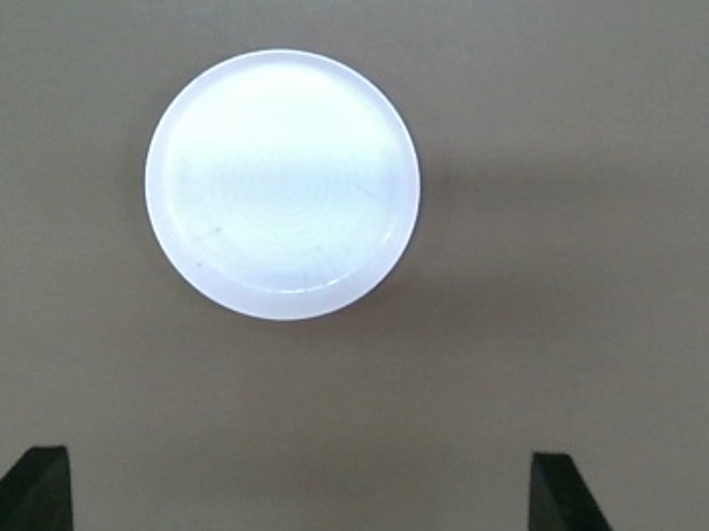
In the actual world, the spot at (x=584, y=150) is how far from the pale pink plate at (x=283, y=186) in centimeters? Return JSON. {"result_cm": 20.7}
Please determine how far apart the spot at (x=451, y=263) and the spot at (x=679, y=491) are. Use centimeters. Return JSON. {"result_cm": 24.5}
Give me the range from the camera to the spot at (x=621, y=138). Use centimeters. Return JSON. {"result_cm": 52.5}
What distance separates the spot at (x=437, y=152) from the spot at (x=621, y=138) in centimeters? Return JSON. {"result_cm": 12.6}
What's the distance from my viewpoint to the pale pink plate at (x=283, y=186) in centimeters? Return JSON. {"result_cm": 53.7}
distance from camera to the spot at (x=308, y=473) in centimeters? Return JSON. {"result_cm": 59.8}
Please report the distance between the lens and the spot at (x=451, y=263). Use centimeters. Return JSON. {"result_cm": 55.2}
How far does the spot at (x=679, y=491) lie from the point of view of this shot in centimeters? Return JSON. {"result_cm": 59.4}
